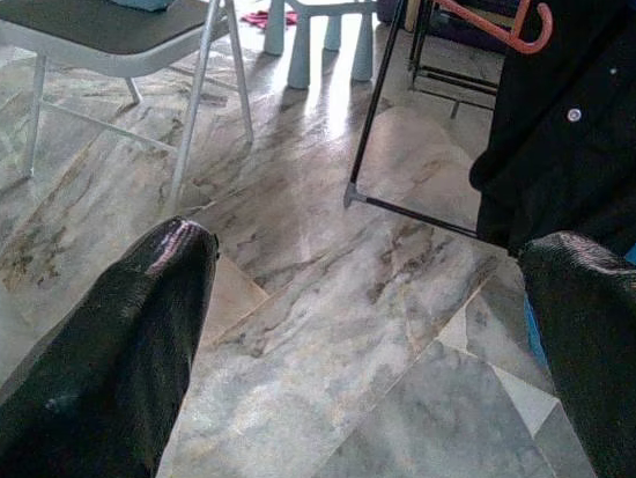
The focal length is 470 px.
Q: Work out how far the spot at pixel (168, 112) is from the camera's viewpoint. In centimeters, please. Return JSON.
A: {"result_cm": 140}
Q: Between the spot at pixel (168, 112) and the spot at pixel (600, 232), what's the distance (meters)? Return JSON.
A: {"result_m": 1.22}
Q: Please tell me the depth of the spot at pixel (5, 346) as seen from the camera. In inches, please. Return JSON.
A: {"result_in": 34}
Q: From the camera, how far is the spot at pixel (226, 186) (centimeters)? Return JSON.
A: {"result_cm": 120}
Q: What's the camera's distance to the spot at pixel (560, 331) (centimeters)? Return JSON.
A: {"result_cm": 9}
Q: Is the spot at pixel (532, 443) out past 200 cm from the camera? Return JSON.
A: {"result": false}
